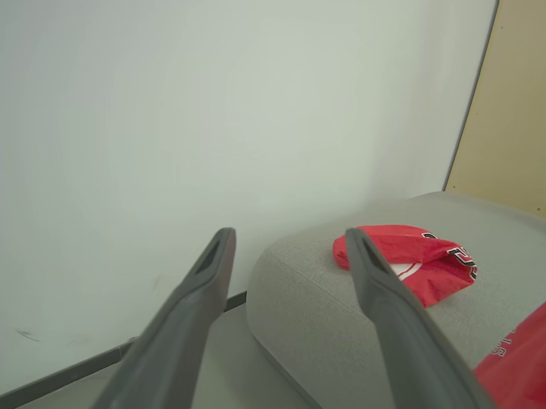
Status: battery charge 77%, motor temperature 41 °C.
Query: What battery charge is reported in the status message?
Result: 77%
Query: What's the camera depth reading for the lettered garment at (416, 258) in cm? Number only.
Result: 47.4
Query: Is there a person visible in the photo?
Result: No, there is not.
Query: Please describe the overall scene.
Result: A gripper with two dark fingers faces a grey upholstered piece of furniture set beside a plain pale wall. Red fabric items with lettering lie on the furniture, and a light tan panel stands at the upper right.
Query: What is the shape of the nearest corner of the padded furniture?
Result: The corner is rounded.
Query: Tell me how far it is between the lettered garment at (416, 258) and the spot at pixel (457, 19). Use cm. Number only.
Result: 140.2
